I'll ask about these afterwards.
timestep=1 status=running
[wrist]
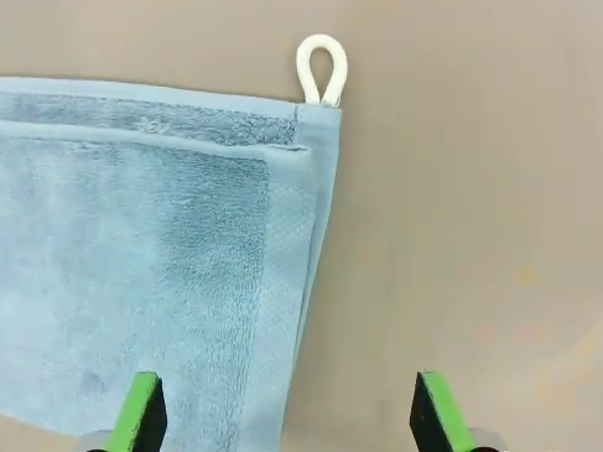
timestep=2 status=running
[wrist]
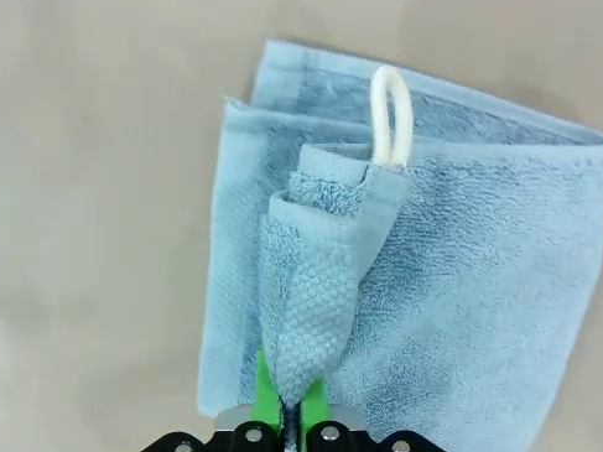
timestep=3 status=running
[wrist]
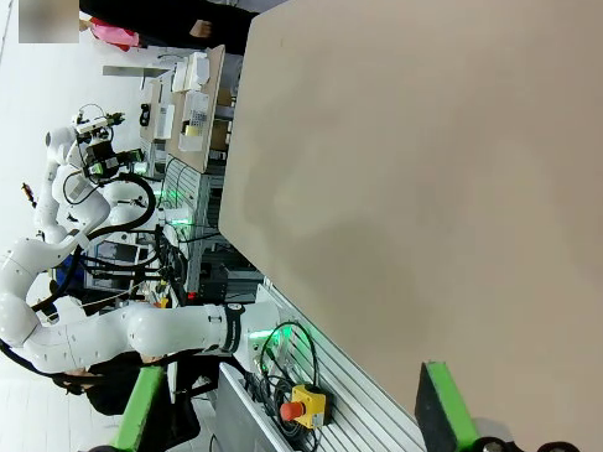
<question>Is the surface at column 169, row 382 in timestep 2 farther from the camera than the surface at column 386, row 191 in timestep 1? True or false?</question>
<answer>true</answer>
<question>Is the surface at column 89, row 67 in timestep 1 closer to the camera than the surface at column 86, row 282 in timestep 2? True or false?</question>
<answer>true</answer>
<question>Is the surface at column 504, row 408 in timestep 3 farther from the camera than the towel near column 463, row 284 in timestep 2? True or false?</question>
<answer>true</answer>
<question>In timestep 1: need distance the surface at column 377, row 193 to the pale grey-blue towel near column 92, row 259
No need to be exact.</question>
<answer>13 cm</answer>
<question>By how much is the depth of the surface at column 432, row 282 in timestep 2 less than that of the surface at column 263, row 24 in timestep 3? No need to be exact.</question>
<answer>88 cm</answer>
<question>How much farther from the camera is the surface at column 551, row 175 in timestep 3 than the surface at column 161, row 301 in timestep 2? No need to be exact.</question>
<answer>15 cm</answer>
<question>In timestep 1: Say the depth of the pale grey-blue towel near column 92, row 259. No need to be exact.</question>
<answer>19 cm</answer>
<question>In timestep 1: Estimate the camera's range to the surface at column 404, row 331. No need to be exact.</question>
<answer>21 cm</answer>
